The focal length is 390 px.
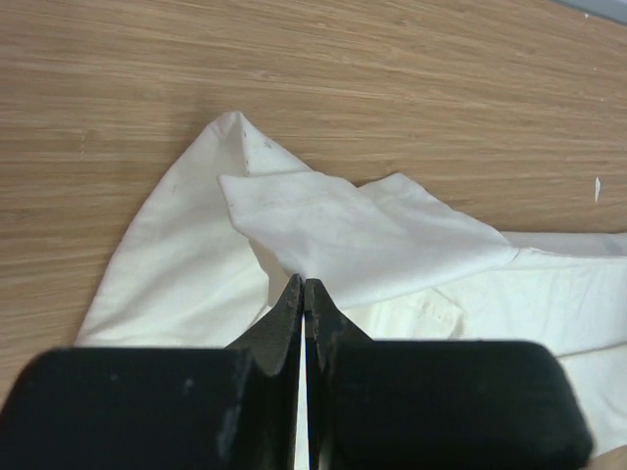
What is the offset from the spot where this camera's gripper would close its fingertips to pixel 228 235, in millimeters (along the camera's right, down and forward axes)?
(-49, -19, 88)

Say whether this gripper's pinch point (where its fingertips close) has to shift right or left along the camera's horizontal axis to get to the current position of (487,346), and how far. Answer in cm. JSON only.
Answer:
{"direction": "right", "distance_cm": 1.9}

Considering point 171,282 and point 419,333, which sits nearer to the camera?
point 171,282

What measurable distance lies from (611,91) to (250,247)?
47.4 centimetres

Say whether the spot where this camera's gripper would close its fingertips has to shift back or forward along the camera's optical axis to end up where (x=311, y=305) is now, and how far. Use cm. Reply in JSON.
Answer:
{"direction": "back", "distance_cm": 3.9}

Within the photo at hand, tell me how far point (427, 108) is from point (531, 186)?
0.509 feet

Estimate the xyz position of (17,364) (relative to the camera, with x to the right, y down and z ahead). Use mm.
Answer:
(-151, 65, 193)

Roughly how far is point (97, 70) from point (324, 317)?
0.190 meters

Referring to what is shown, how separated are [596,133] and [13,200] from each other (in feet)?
1.778

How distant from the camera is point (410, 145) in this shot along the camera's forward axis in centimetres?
30.6

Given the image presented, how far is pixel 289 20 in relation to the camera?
25.0 cm

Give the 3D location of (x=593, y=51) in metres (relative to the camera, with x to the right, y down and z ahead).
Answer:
(0.309, -0.206, 0.422)

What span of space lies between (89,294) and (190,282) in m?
0.053

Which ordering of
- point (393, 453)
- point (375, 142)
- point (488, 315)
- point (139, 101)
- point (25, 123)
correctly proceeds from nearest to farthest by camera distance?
point (393, 453) < point (25, 123) < point (139, 101) < point (375, 142) < point (488, 315)

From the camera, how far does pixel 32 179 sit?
191mm

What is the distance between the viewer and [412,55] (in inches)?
11.85

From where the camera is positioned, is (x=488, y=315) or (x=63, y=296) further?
(x=488, y=315)

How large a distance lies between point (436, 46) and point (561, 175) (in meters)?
0.212

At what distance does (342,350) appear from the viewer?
0.035 meters

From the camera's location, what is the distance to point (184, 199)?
22.4 centimetres

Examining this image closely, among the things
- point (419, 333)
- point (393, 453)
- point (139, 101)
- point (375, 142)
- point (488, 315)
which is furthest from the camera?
point (488, 315)

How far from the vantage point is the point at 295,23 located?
253mm

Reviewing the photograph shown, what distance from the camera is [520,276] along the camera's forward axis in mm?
378

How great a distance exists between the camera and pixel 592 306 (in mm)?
454

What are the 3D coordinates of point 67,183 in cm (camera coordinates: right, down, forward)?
(-12.9, -2.8, 19.8)

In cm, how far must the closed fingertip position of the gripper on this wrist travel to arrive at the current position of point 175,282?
10.7

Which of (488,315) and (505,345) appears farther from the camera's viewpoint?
(488,315)
